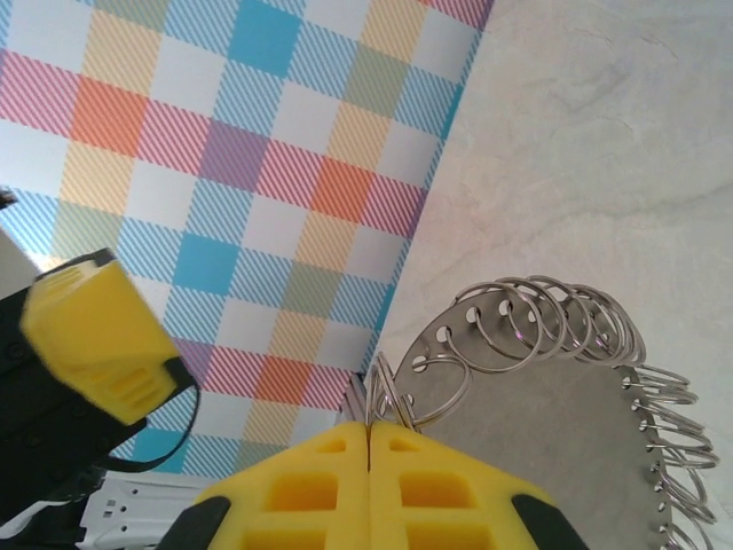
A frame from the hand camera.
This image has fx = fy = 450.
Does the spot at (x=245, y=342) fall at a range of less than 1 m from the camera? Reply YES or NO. YES
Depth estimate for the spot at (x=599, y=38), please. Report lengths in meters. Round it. 0.41 m
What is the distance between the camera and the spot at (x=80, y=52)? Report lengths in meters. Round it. 0.60 m
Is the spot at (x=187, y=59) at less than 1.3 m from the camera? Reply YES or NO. YES
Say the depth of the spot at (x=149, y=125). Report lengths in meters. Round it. 0.64 m
